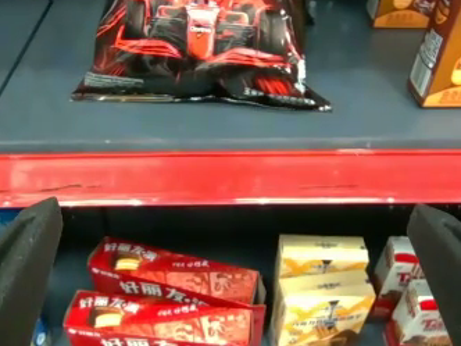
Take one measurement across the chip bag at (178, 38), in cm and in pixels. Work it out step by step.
Real size ≈ 16.7 cm
Endpoints: (96, 35), (303, 44)
Size in the image = sqrt((303 - 96)^2 + (44 - 35)^2) = 207 px
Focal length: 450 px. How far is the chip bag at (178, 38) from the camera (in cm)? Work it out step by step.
Depth = focal length * real size / size in the image = 450 * 16.7 / 207 = 36.3 cm
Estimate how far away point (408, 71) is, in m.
0.436
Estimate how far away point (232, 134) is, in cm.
36.4
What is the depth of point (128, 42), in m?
0.353
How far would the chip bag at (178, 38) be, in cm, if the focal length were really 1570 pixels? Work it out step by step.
Depth = focal length * real size / size in the image = 1570 * 16.7 / 207 = 126.7 cm
